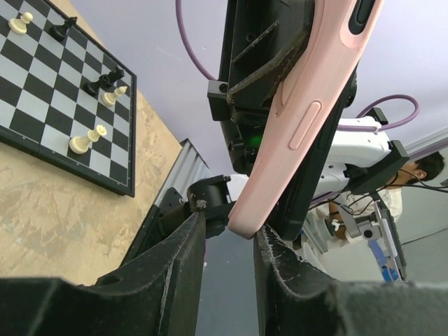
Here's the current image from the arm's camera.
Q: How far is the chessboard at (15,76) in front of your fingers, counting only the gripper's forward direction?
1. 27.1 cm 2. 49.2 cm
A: 1. 27.1 cm
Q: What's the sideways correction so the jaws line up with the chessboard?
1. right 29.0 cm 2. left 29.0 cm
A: 2. left 29.0 cm
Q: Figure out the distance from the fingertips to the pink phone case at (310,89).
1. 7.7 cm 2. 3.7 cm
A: 1. 7.7 cm
